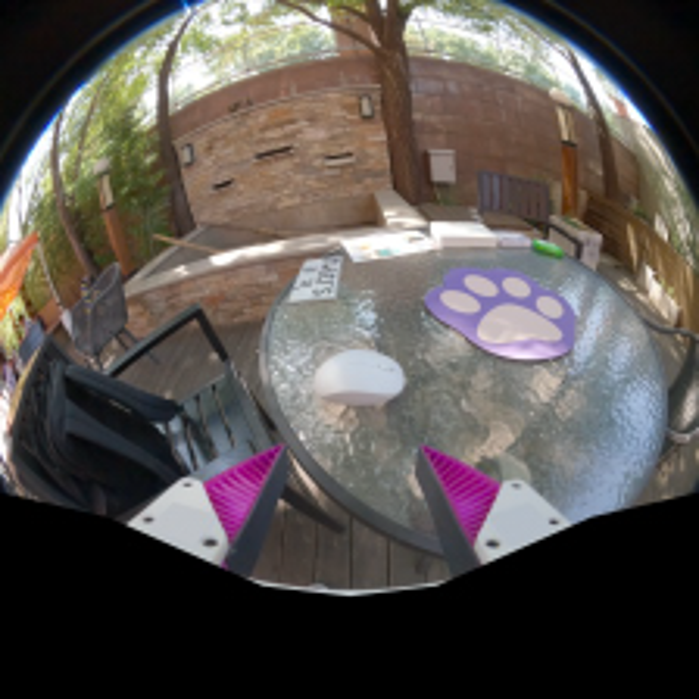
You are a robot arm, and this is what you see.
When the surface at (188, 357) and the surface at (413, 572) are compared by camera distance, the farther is the surface at (188, 357).
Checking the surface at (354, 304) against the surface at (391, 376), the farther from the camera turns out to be the surface at (354, 304).
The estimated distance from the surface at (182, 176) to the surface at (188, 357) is 2.68 m.
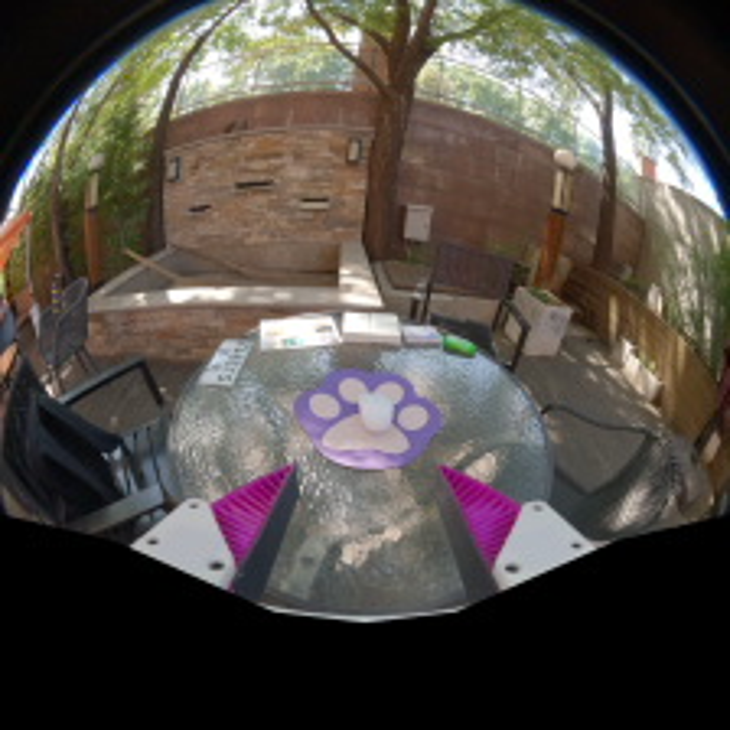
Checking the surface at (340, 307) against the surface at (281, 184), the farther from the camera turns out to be the surface at (281, 184).
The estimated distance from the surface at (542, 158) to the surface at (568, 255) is 1.62 m.
